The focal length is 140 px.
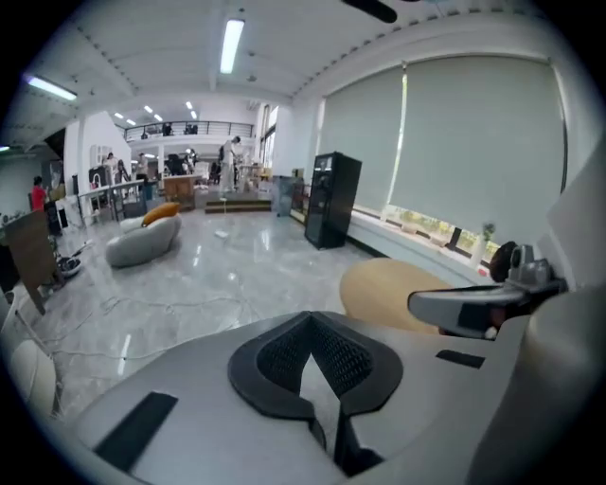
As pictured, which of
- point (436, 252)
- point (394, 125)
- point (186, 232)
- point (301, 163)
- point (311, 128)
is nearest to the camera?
point (436, 252)

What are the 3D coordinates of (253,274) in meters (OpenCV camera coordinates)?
(-0.438, 0.268, 1.100)

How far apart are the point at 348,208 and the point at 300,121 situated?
8.730 ft

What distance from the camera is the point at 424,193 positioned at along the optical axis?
3.931 feet

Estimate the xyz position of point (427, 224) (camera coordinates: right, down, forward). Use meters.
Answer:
(1.359, -0.183, 1.341)

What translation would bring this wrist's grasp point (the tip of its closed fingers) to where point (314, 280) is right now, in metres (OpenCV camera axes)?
(0.051, 0.268, 1.018)

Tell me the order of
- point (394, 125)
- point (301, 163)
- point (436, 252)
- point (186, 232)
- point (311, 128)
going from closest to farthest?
point (436, 252) < point (394, 125) < point (186, 232) < point (311, 128) < point (301, 163)

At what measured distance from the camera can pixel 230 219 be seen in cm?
233.1

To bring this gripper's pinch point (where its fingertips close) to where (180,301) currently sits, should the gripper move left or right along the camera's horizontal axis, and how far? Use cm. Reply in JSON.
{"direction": "left", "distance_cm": 83.1}

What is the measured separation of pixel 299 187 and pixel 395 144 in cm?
185.2

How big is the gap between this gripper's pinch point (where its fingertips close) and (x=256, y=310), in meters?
0.833

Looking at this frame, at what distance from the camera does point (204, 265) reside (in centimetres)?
108.8

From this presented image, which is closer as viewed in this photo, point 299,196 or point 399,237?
point 399,237

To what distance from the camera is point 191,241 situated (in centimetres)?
144.7

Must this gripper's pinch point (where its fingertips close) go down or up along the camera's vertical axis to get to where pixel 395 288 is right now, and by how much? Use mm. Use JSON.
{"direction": "down", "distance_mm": 103}

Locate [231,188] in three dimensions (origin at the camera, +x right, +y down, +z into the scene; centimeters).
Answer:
(-230.7, -158.7, 391.4)

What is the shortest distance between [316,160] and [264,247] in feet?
3.790

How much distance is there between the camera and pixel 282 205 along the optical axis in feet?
9.095

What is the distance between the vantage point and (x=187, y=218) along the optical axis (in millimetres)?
2154

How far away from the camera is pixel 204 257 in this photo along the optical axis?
120.0 cm

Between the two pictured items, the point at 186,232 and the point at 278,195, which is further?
the point at 278,195

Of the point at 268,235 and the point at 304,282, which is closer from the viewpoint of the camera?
the point at 304,282

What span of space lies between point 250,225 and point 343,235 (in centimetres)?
141.3

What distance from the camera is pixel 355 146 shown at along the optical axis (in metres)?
1.863

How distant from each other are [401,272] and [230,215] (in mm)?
2825

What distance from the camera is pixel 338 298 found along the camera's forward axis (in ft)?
3.144

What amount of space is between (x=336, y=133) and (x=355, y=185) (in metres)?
1.399
